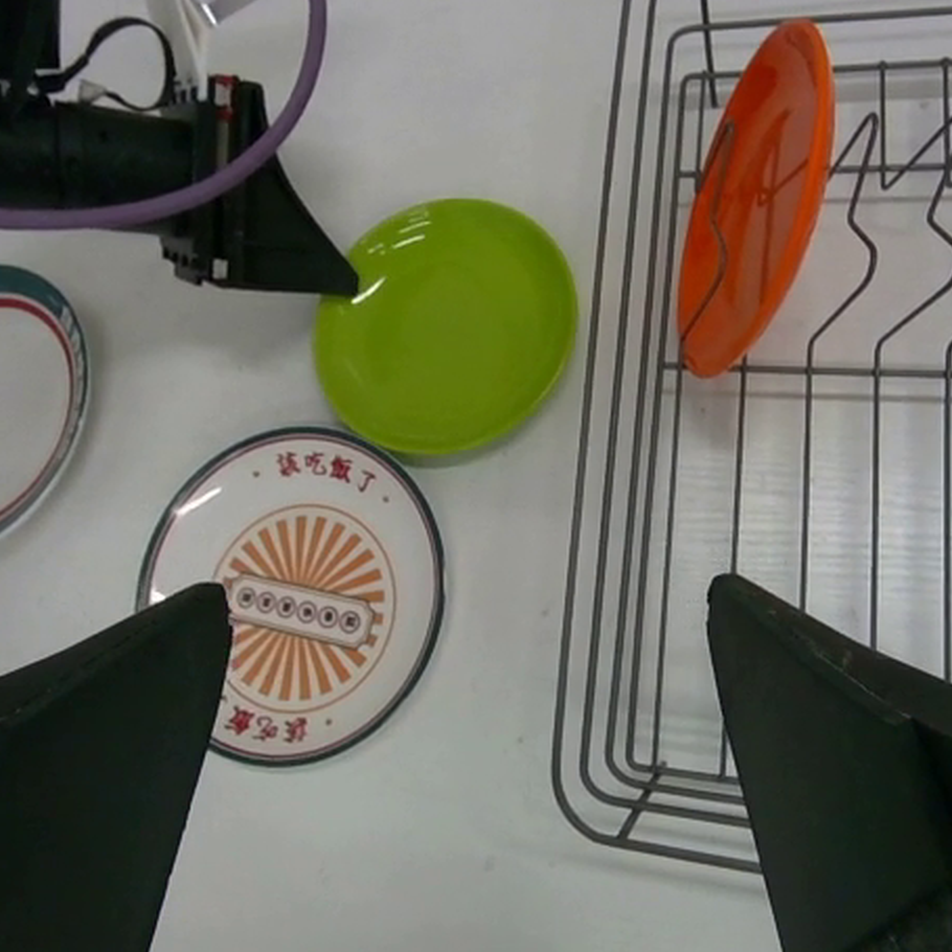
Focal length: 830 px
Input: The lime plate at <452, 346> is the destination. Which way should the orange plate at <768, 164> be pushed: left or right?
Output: Left.
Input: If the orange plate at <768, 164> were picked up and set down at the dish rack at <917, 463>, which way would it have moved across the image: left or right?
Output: Right.
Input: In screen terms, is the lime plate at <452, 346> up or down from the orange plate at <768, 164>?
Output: Down.
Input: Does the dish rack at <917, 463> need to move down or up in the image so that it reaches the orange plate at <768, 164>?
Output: Up.
